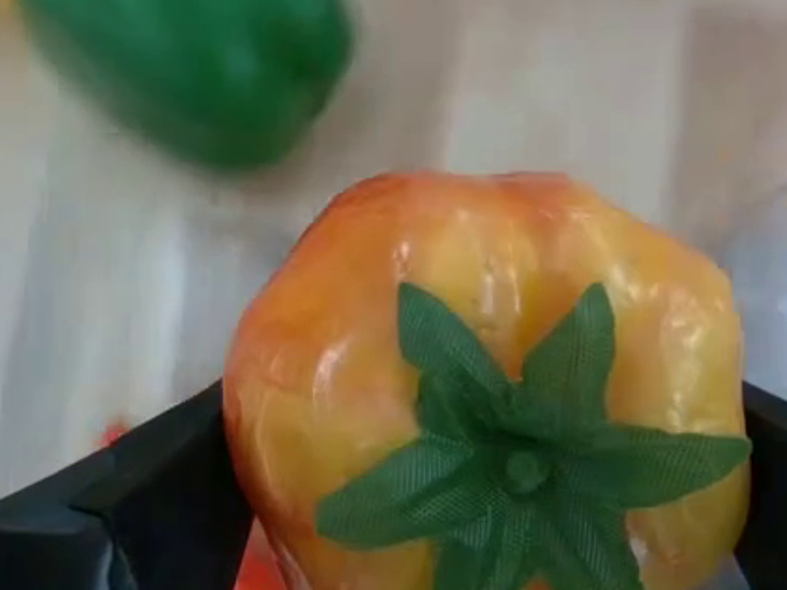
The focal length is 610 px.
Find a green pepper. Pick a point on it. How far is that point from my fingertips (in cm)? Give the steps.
Where the fingertips would meet: pixel (479, 403), depth ≈ 11.0 cm
Green pepper: pixel (199, 38), depth ≈ 14.8 cm
Ahead = object depth − fingertip depth = 14.8 − 11.0 = 3.8 cm
Right of the fingertips ≈ -6.5 cm
Down from the fingertips ≈ -8.2 cm
Straight-line distance = √(ahead² + right² + down²) = √(3.8² + (-6.5)² + (-8.2)²) = 11.1 cm
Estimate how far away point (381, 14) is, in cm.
22.0
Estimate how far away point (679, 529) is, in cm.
7.3
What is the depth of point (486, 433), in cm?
7.0
